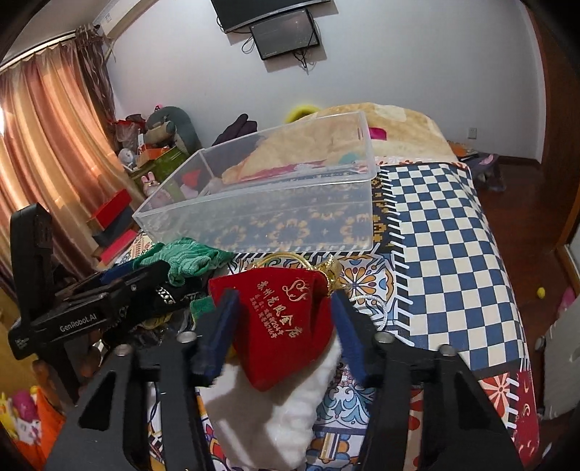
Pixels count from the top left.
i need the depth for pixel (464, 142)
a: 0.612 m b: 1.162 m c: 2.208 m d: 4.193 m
b

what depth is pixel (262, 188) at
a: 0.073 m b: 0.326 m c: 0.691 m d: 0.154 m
d

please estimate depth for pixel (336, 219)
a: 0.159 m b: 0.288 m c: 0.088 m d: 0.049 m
a

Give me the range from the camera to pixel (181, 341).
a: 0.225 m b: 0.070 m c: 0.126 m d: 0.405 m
b

